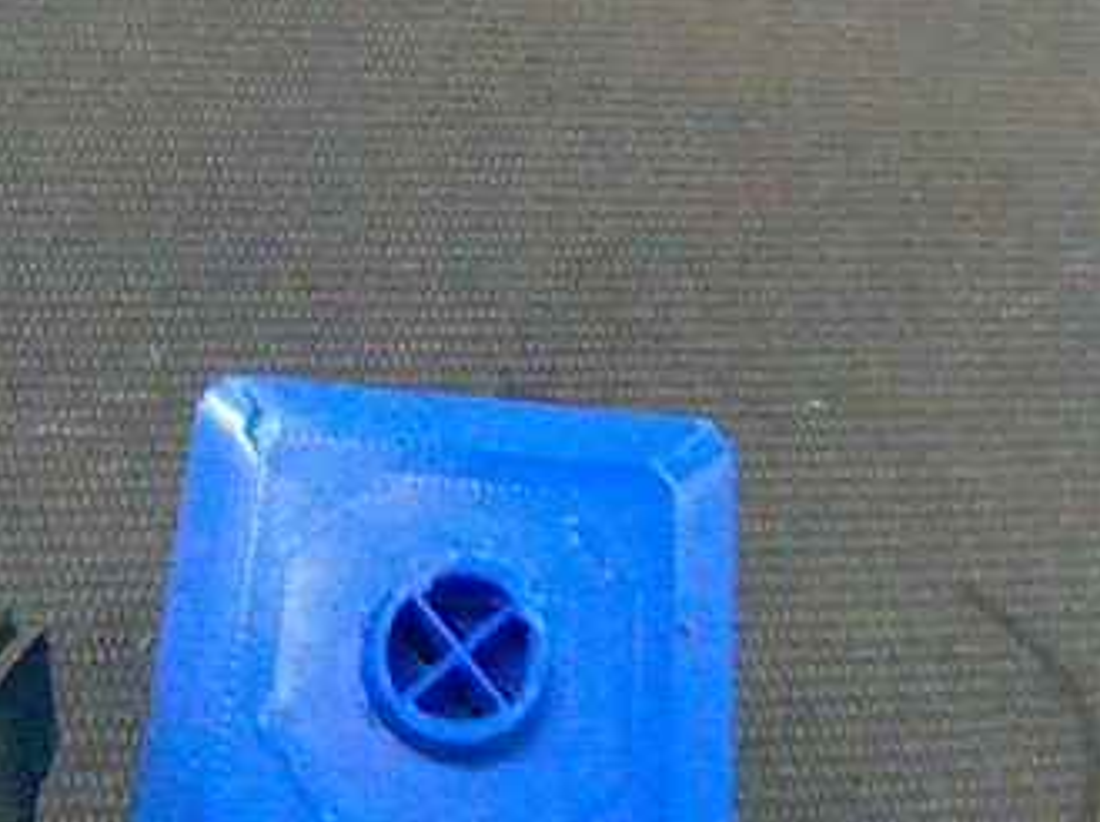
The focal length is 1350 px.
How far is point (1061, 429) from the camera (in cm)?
19.3
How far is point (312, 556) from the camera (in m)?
0.103
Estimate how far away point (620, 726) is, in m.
0.100
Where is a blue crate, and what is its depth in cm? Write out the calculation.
Position in the image: (439, 743)
Endpoints: (159, 669), (729, 724)
Size in pixels = √((729 - 159)² + (724 - 669)²) = 573 px
Actual size ≈ 4.3 cm
Distance from the camera = focal length × actual size / size in pixels = 1350 × 4.3 / 573 = 10.1 cm
